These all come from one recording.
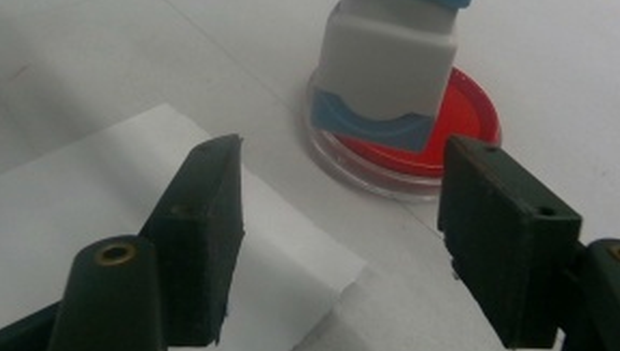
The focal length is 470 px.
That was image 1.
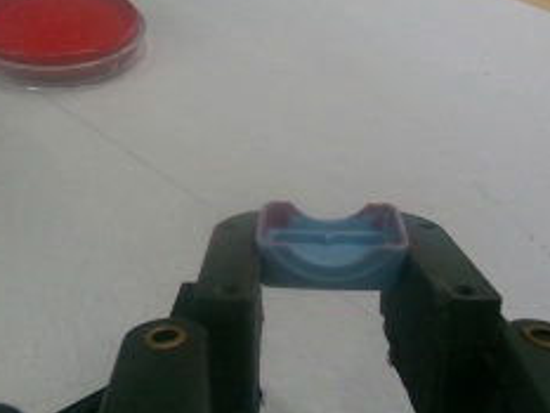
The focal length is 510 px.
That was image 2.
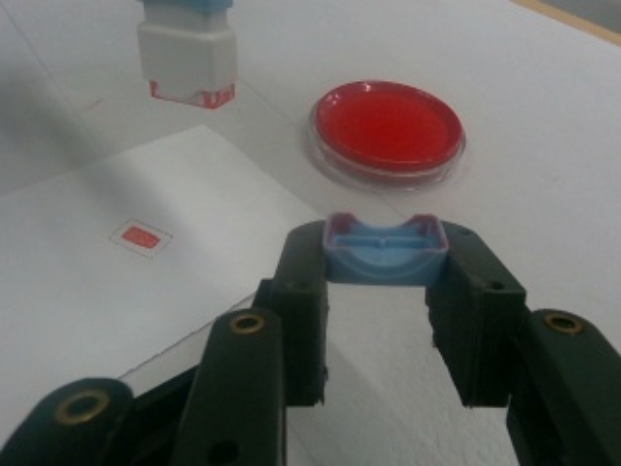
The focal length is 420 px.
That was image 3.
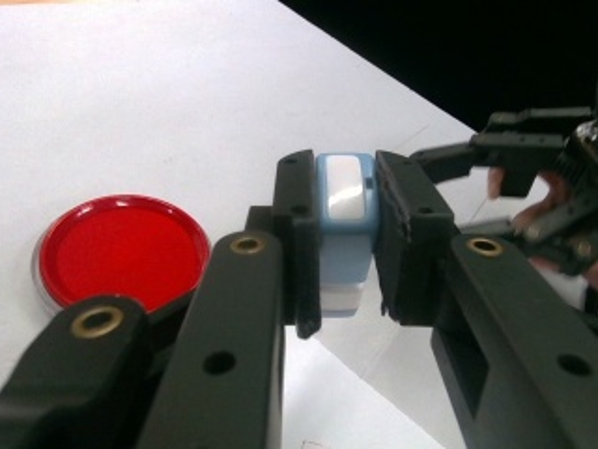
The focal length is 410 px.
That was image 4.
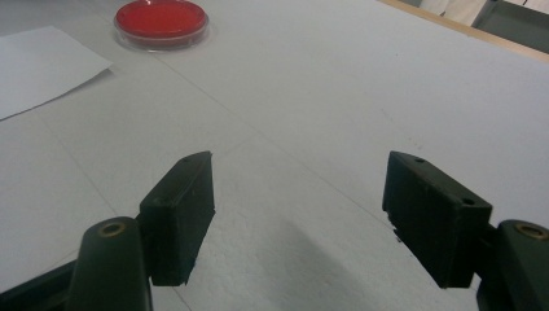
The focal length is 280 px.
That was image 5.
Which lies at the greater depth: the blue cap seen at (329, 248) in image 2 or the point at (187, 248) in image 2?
The point at (187, 248) in image 2.

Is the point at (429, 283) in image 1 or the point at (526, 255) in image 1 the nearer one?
The point at (526, 255) in image 1.

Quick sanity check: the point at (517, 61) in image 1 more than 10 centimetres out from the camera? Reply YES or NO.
YES.

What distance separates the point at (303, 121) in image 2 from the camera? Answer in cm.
23.1 centimetres.

